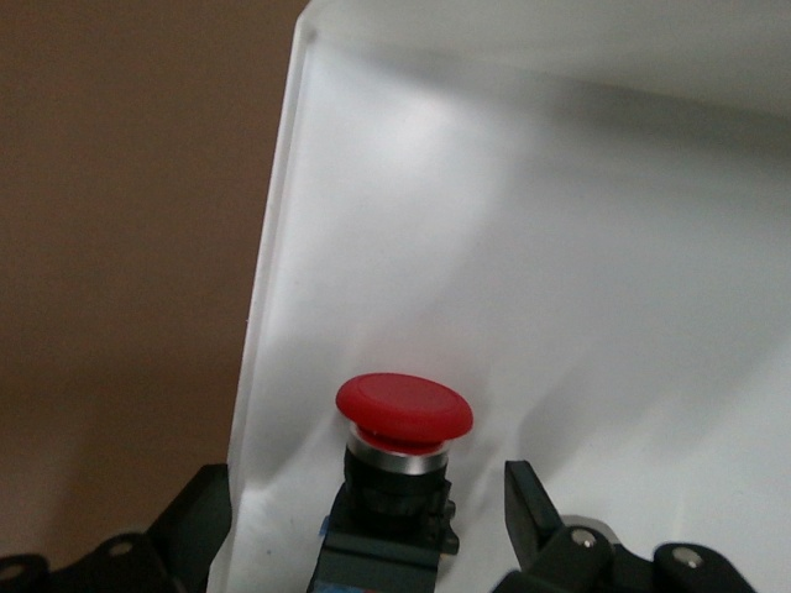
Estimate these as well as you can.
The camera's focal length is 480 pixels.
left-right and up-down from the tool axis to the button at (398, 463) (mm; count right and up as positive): 11, -24
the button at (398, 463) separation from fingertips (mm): 62
